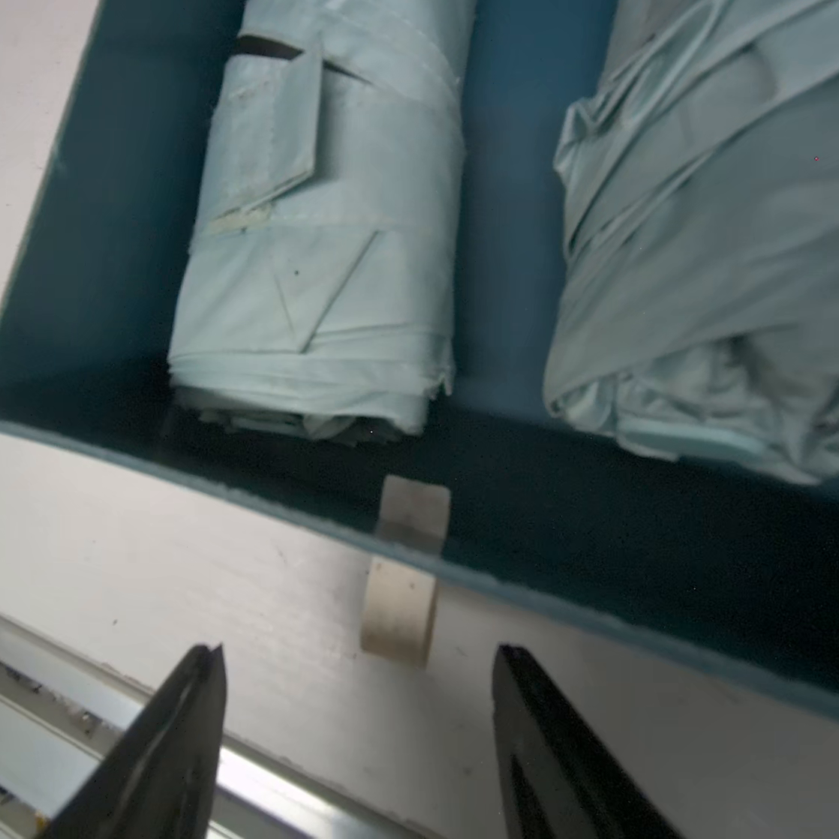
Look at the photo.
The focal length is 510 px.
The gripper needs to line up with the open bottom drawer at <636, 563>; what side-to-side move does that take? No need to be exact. right by 6 cm
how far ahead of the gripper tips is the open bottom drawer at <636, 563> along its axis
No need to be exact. approx. 2 cm
